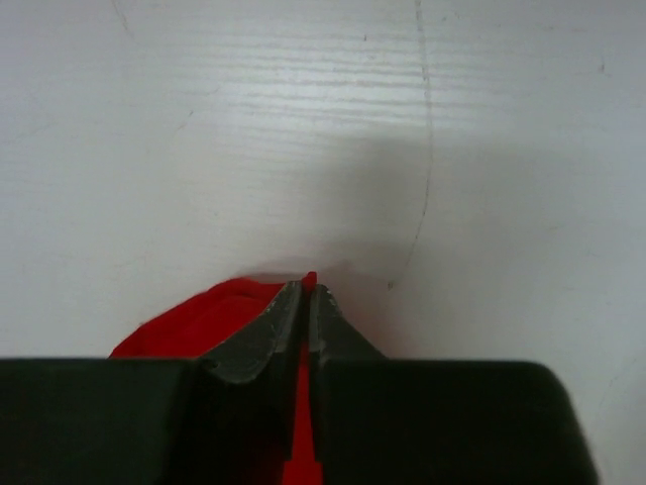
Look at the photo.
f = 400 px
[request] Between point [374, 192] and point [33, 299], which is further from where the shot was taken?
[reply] Point [33, 299] is more distant.
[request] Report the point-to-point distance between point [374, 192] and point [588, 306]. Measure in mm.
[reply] Roughly 102 millimeters.
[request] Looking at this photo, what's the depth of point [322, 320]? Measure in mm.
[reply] It's about 101 millimeters away.
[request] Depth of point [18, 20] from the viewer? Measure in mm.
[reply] The depth is 163 millimeters.
